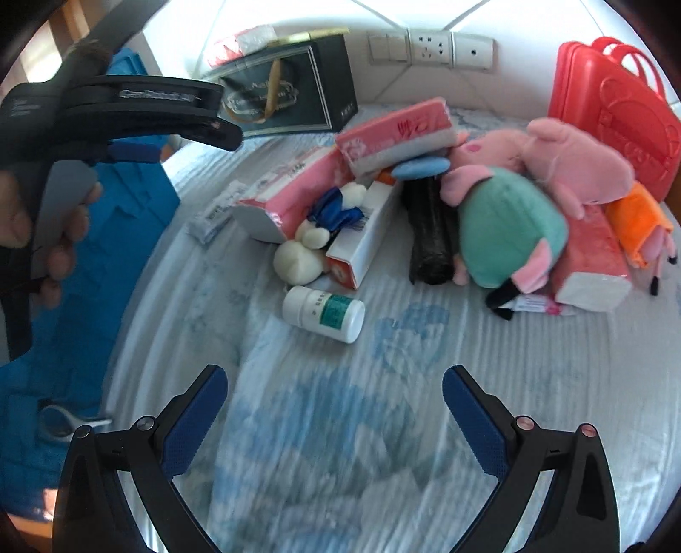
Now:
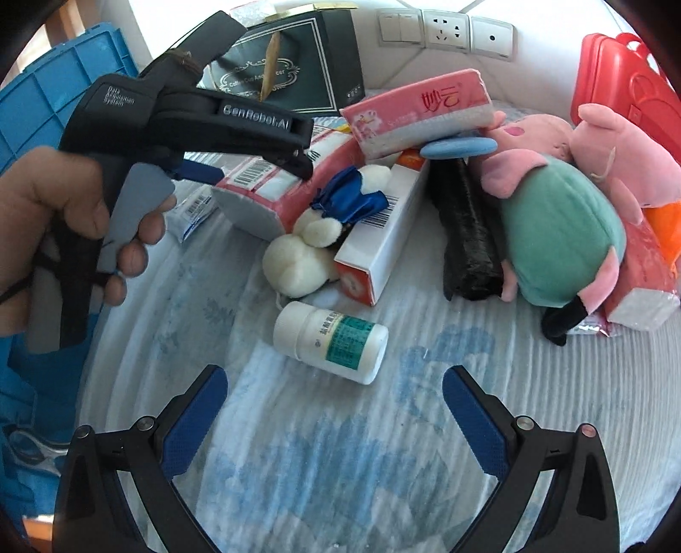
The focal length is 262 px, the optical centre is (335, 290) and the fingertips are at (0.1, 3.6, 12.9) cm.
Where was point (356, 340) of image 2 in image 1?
[339, 309]
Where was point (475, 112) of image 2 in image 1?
[440, 135]
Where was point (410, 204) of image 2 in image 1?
[385, 213]
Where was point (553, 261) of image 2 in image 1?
[491, 252]
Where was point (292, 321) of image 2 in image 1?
[295, 298]
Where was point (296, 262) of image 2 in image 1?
[298, 260]
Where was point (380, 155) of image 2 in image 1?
[365, 174]
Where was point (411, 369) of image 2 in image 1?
[383, 333]
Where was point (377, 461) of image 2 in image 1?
[358, 402]
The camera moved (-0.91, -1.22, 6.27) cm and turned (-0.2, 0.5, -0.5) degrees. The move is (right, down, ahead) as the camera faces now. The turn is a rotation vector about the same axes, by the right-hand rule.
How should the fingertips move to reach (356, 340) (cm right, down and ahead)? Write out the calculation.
Match in image 1: (339, 309)
Lens distortion: small
Without the rotation = (339, 309) rotated by (0.2, -0.5, 0.5) degrees = (337, 308)
Parallax in y = 308 - 340 = -32 px
Pixels from centre = 308 - 290 = 18 px
Depth = (focal length * move down - pixels from centre * move ahead) / parallax = (262 * (-1.22) - 18 * 6.27) / (-32) = (-319.64 - 112.86) / (-32) = -432.5 / (-32) = 13.5 cm
Right of the camera = (x - centre x) * depth / focal length = (356 - 335) * 13.5 / 262 = 1.1 cm
Down from the camera = (y - centre y) * depth / focal length = (340 - 290) * 13.5 / 262 = 2.6 cm
Offset = (right, down, depth) - fingertips = (1.1, 2.6, 13.5) - (0.1, 3.6, 12.9) = (1.0, -1.0, 0.6) cm
Between the fingers? maybe
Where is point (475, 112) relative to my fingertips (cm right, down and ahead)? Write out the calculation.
Match in image 1: (440, 135)
Lens distortion: too large to triangulate
Depth by eye ≈ 14.6 cm
Right of the camera ≈ 10.8 cm
Down from the camera ≈ -13.8 cm
Offset = (right, down, depth) - fingertips = (10.8, -13.8, 14.6) - (0.1, 3.6, 12.9) = (10.7, -17.4, 1.7) cm
Between the fingers? no
